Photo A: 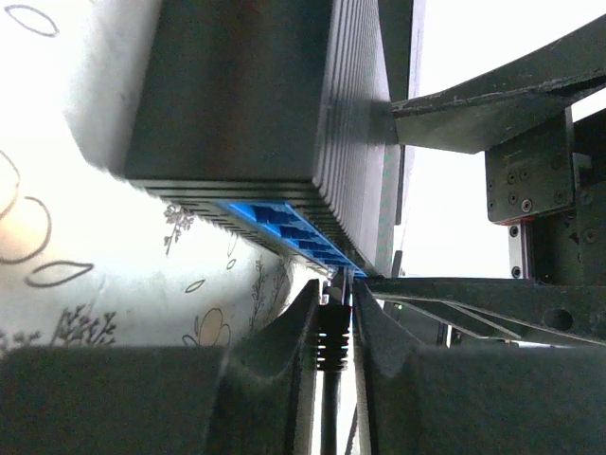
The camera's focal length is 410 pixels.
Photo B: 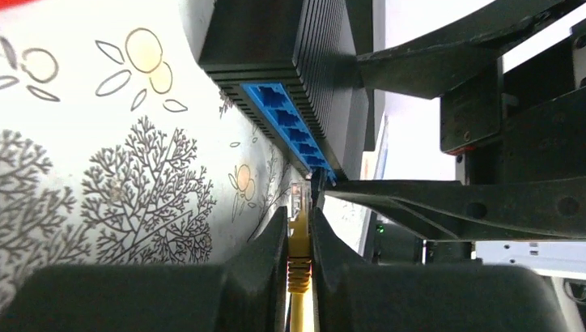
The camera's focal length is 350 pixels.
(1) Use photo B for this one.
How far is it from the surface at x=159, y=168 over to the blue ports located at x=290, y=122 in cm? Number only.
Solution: 5.2
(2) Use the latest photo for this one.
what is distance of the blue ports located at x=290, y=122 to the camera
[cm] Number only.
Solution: 12.4
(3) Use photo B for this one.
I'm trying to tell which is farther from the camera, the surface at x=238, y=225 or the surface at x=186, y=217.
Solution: surface at x=238, y=225
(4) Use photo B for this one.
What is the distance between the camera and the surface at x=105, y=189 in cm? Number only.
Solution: 7.1
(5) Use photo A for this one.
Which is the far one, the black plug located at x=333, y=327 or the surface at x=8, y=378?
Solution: black plug located at x=333, y=327
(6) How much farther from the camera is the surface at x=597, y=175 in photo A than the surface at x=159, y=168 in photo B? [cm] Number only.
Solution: 7.0
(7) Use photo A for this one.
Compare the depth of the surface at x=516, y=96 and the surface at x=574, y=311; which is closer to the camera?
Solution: surface at x=574, y=311
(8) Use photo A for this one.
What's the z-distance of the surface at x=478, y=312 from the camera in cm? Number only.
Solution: 15.6
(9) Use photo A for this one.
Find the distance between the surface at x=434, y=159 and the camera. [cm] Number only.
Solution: 70.1
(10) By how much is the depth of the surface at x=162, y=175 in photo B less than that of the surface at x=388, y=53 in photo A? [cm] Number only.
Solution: 12.7
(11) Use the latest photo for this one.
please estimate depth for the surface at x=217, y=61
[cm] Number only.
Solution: 9.7
